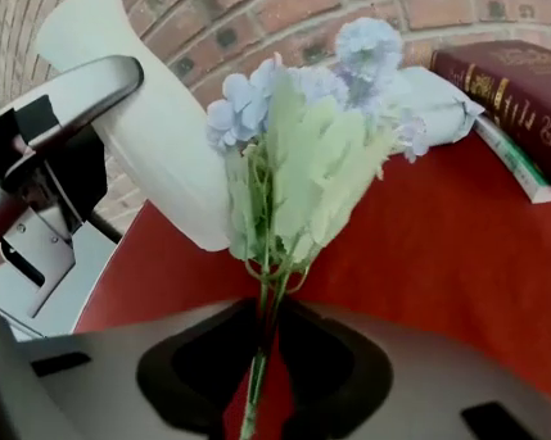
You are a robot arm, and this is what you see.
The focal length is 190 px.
Figure out whether the spot at column 95, row 257 or the spot at column 284, row 110 is nearer the camera.
(A) the spot at column 284, row 110 (B) the spot at column 95, row 257
A
Estimate the distance that separates the spot at column 299, row 100 and the spot at column 284, row 110. Roughly is fine.
1 cm
What is the Euclidean distance between the spot at column 98, row 295 and the spot at column 356, row 263?
(A) 59 cm (B) 26 cm (C) 90 cm (D) 39 cm
D
Which is closer to the camera if you compare the spot at column 356, row 263 and the spot at column 203, row 327?
(A) the spot at column 356, row 263 (B) the spot at column 203, row 327
B
What depth does the camera see the spot at column 299, row 100 at?
(A) 14 cm (B) 25 cm (C) 43 cm (D) 8 cm
D
Give me the range from the camera to the spot at column 98, row 295.
(A) 25 cm (B) 17 cm (C) 36 cm (D) 12 cm
A
Estimate the distance between the camera and the spot at column 244, row 54.
(A) 22 cm (B) 48 cm
A
